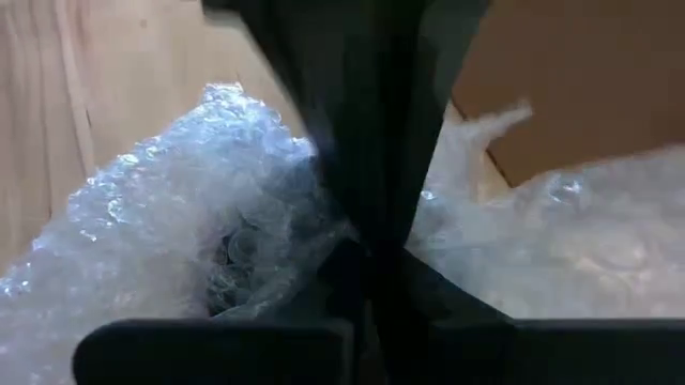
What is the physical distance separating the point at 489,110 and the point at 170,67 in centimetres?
20.6

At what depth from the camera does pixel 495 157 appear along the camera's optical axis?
24.9cm

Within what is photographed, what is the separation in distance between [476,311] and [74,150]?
0.199m

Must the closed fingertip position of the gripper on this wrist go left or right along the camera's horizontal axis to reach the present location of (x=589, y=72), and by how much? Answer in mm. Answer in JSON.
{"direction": "right", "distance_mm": 120}

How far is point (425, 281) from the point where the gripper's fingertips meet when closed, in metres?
0.038

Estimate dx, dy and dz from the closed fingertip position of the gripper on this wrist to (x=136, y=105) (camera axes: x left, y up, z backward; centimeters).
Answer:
(12.6, 6.8, -8.3)

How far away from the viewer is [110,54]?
200 millimetres

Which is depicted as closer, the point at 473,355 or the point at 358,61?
the point at 473,355

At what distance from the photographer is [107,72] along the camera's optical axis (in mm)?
195

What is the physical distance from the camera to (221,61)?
0.721 ft

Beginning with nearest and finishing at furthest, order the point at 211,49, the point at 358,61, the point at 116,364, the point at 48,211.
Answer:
1. the point at 116,364
2. the point at 358,61
3. the point at 48,211
4. the point at 211,49

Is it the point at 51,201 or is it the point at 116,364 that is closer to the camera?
the point at 116,364

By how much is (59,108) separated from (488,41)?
0.803ft

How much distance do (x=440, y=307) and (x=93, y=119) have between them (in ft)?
0.659

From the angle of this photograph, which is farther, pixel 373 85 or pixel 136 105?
pixel 136 105

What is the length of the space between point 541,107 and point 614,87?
38 mm

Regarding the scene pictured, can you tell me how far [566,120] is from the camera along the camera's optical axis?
202mm

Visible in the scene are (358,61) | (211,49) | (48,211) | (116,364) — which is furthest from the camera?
(211,49)

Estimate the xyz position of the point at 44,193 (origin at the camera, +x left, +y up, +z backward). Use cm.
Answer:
(14.0, 0.0, -16.2)

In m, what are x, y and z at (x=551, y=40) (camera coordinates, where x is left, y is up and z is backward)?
(-0.114, 0.084, -0.187)

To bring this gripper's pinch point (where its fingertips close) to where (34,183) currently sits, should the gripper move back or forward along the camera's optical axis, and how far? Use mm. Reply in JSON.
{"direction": "forward", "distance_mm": 53}

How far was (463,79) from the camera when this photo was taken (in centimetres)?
23.8

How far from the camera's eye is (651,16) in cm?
15.5

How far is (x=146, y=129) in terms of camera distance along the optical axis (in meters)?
0.188

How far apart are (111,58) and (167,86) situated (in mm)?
35

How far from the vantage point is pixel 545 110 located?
210 mm

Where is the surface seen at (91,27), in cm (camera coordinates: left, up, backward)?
(14.9, 9.9, -20.4)
